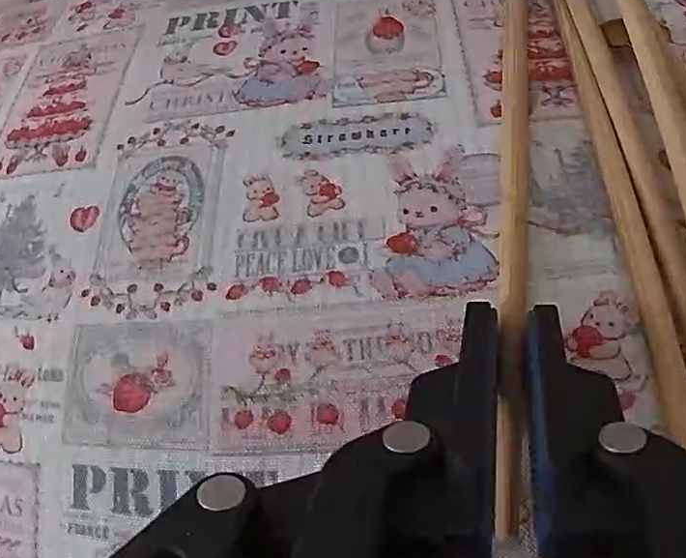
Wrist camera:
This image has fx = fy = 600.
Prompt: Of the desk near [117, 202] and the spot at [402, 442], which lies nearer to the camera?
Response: The spot at [402, 442]

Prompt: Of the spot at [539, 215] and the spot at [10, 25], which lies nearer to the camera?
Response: The spot at [539, 215]

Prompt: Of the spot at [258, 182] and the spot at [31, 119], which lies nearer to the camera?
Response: The spot at [258, 182]

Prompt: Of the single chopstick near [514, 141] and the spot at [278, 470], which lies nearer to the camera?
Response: The spot at [278, 470]

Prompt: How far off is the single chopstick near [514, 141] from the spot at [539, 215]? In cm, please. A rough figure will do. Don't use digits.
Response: Two centimetres

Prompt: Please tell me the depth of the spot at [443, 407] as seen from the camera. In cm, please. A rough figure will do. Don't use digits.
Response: Nine centimetres

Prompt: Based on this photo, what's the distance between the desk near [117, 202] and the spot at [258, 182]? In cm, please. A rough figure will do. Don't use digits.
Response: Five centimetres

